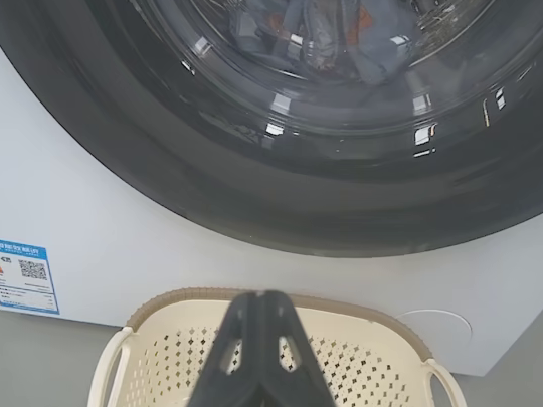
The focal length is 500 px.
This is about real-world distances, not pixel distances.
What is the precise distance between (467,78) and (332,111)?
0.331 feet

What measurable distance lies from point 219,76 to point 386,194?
0.151m

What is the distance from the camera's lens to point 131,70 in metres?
0.328

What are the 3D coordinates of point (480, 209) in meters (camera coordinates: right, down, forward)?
(0.153, 0.005, 0.357)

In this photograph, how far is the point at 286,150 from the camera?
36.3 centimetres

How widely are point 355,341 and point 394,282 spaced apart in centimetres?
7.1

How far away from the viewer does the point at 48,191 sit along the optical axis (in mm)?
420

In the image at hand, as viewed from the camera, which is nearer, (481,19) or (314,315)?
(481,19)

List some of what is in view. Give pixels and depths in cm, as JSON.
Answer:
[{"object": "cream basket", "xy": [381, 379], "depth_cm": 49.0}, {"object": "washing machine", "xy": [105, 239], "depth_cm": 45.4}]

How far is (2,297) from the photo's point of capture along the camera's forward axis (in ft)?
1.692

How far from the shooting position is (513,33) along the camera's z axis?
1.116 ft

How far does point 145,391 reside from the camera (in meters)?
0.466

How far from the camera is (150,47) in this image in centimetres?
33.6

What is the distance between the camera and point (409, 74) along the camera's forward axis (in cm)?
39.9

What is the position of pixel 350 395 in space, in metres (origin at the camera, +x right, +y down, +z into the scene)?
(0.085, 0.206, 0.520)

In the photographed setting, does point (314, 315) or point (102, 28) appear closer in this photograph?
point (102, 28)

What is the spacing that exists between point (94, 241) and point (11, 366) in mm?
174
